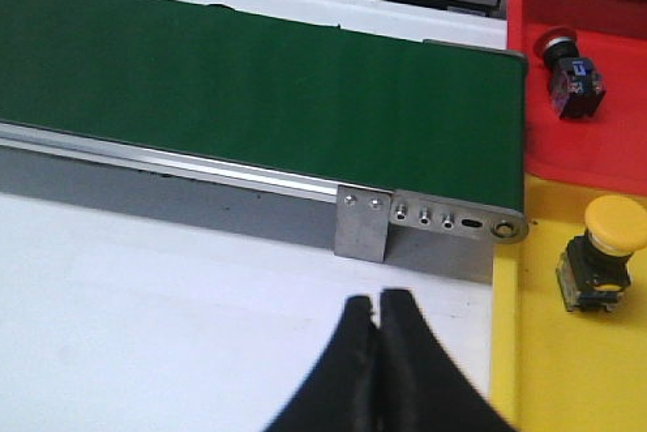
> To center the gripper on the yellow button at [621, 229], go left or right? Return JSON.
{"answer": "right"}
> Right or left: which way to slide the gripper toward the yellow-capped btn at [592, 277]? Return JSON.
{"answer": "right"}
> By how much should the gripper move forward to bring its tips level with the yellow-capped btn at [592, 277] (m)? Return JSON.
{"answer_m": 0.234}
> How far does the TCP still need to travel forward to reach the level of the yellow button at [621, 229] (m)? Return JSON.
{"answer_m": 0.224}
